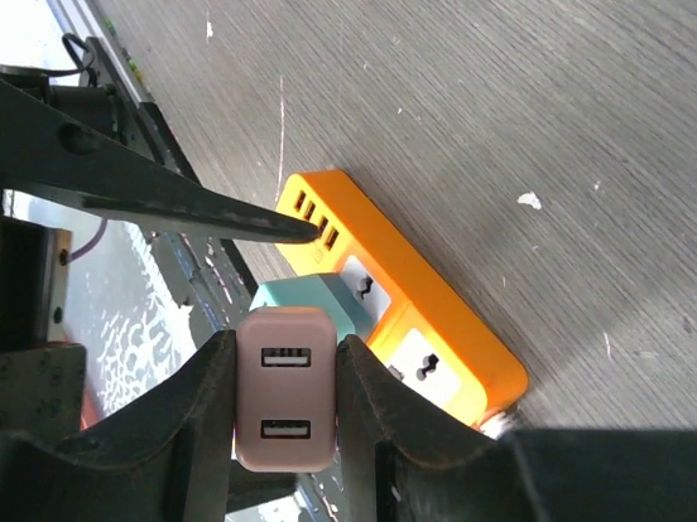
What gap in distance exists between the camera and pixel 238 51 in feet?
1.225

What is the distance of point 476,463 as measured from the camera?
0.041 m

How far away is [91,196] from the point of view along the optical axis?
0.130m

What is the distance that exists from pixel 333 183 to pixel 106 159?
0.175 metres

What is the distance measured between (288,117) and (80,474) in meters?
0.322

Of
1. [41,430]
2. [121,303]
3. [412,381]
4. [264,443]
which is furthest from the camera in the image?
[121,303]

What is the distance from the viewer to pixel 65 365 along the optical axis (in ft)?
0.558

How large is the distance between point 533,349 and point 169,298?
35.6 centimetres

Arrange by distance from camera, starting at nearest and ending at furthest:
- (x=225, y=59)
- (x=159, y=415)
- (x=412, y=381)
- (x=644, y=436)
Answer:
1. (x=644, y=436)
2. (x=159, y=415)
3. (x=412, y=381)
4. (x=225, y=59)

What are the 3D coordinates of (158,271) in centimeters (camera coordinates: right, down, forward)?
(-18.3, 1.0, 51.1)

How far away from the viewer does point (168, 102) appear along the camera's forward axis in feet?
1.509

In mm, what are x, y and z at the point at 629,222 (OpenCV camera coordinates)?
(102, -14, 209)

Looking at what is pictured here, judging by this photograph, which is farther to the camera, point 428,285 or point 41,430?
point 428,285

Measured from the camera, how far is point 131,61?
1.652 feet

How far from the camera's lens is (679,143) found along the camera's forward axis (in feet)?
0.638

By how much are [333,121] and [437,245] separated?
9.7cm

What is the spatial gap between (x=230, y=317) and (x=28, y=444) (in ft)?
1.310

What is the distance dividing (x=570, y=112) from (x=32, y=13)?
753 mm

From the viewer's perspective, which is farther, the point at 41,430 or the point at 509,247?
the point at 509,247

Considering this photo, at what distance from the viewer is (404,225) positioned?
11.27 inches

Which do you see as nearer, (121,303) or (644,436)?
(644,436)

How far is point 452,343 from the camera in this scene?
24.0cm

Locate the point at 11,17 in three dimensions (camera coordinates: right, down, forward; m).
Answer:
(-0.445, -0.325, 0.688)
